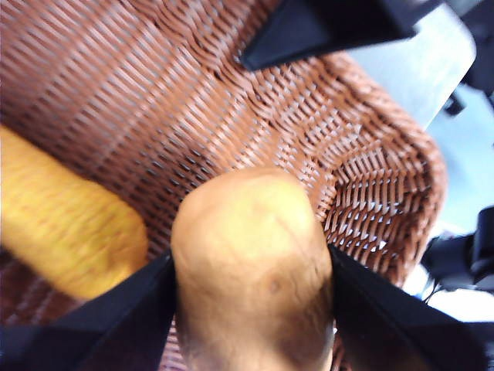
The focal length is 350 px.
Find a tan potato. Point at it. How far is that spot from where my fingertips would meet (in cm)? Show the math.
Where the fingertips would meet: pixel (252, 256), depth ~ 13.3 cm
Tan potato: pixel (251, 263), depth ~ 12.0 cm
Ahead = object depth - fingertip depth = 12.0 - 13.3 = -1.3 cm
Right of the fingertips ~ 0.0 cm
Down from the fingertips ~ 0.0 cm
Straight-line distance = sqrt(ahead**2 + right**2 + down**2) = sqrt((-1.3)**2 + 0.0**2 + 0.0**2) = 1.3 cm
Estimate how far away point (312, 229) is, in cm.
13.1
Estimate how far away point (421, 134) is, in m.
0.224
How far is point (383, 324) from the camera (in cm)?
10.7
